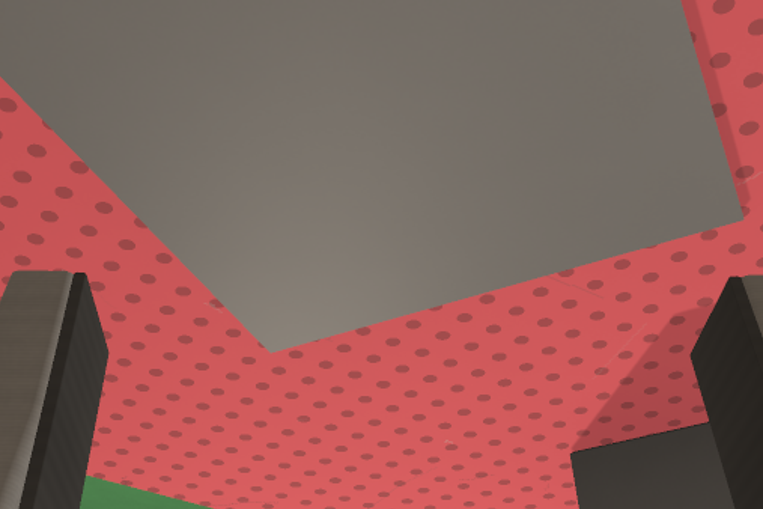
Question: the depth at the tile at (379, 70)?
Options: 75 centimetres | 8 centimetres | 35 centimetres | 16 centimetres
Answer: 16 centimetres

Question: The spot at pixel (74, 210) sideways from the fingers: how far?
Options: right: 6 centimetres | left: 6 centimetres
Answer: left: 6 centimetres

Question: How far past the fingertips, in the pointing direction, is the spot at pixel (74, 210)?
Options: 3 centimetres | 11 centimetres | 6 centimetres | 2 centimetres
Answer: 6 centimetres

